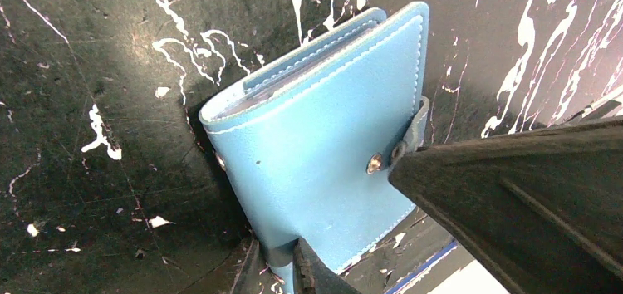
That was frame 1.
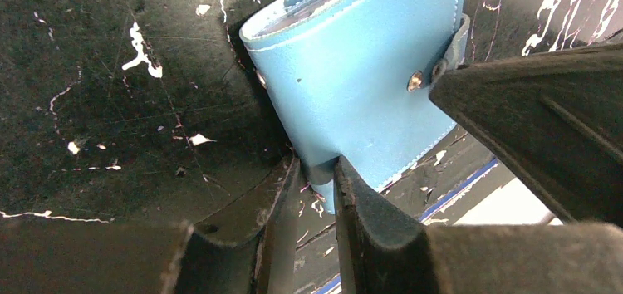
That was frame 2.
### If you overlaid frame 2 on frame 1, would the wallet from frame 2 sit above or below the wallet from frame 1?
Above

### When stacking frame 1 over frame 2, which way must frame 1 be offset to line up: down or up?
Up

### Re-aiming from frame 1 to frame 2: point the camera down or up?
Down

